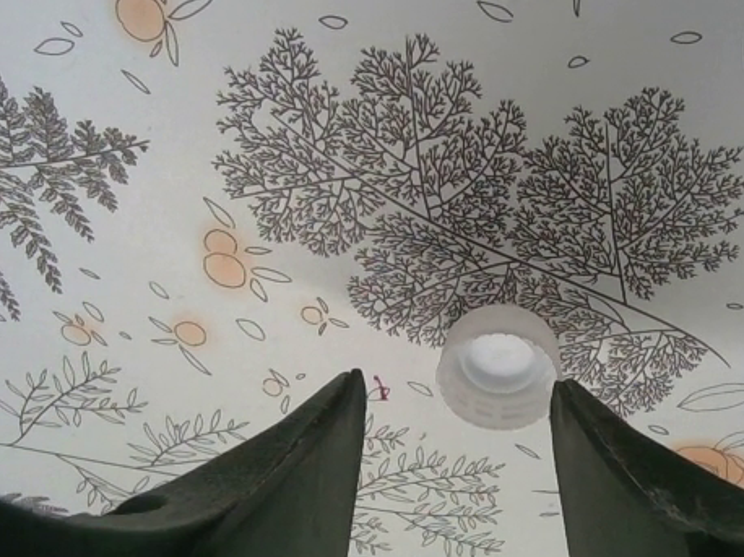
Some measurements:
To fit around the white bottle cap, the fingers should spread 0.032m.
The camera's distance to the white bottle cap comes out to 0.164m.
